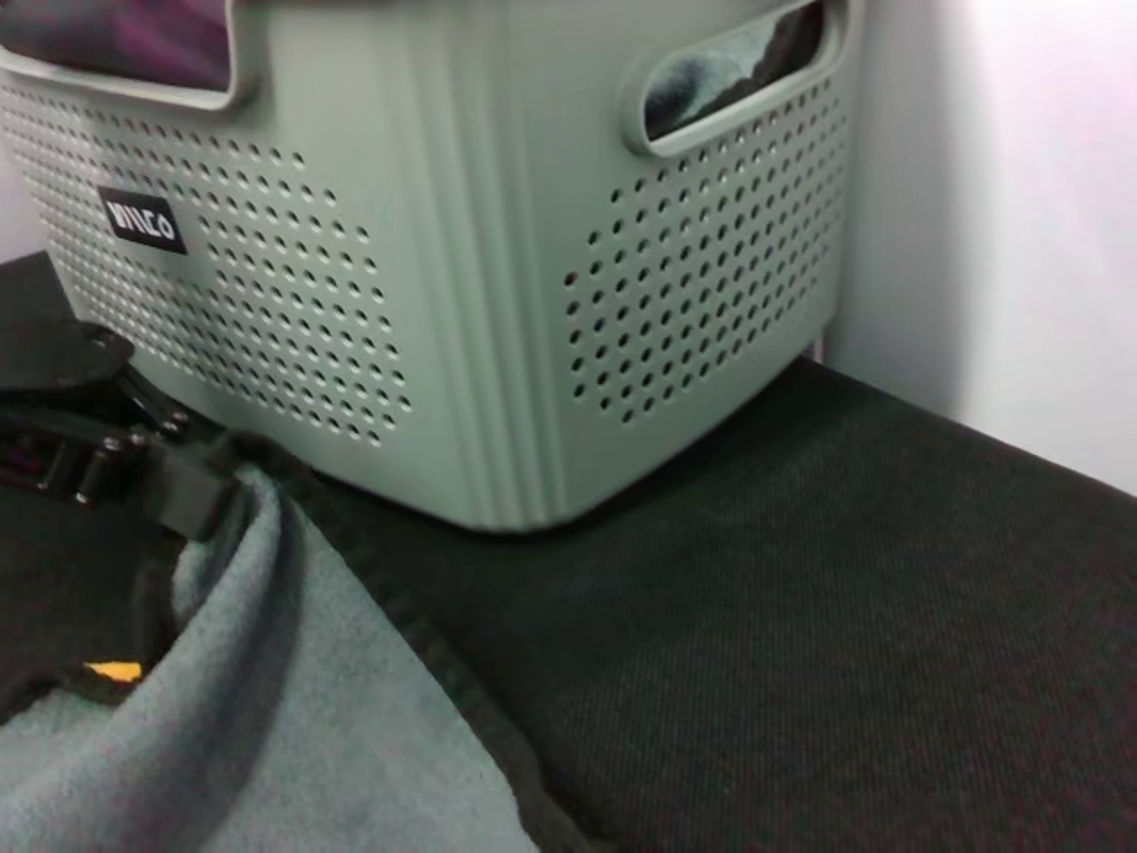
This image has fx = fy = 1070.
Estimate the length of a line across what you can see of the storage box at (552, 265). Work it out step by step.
True span ~ 35.3 cm
Endpoints: (54, 265), (841, 265)
Apparent span = 841 - 54 = 787 px
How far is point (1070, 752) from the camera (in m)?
0.279
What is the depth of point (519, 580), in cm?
35.5
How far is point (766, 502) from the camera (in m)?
0.382
